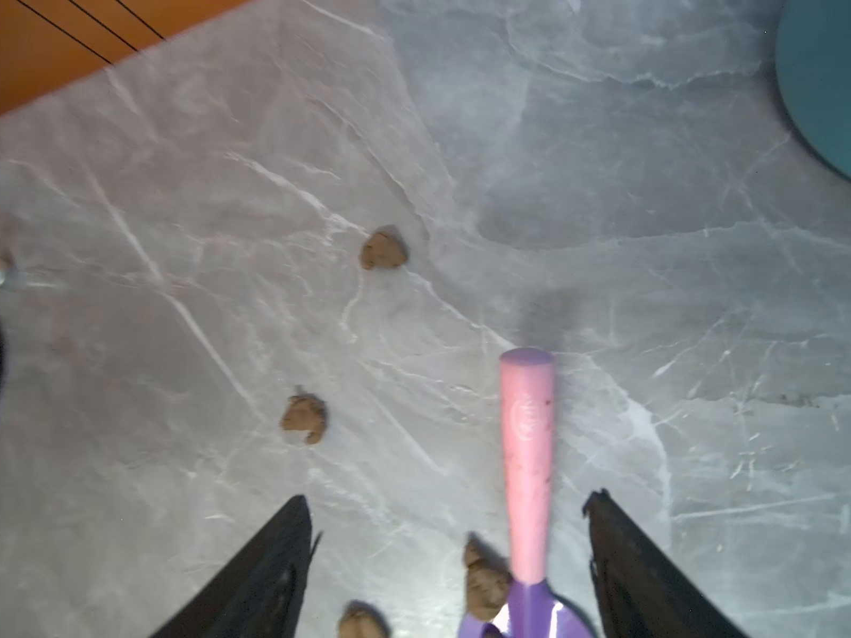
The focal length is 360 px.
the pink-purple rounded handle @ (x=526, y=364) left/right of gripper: right
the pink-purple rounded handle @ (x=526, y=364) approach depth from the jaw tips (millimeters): 70
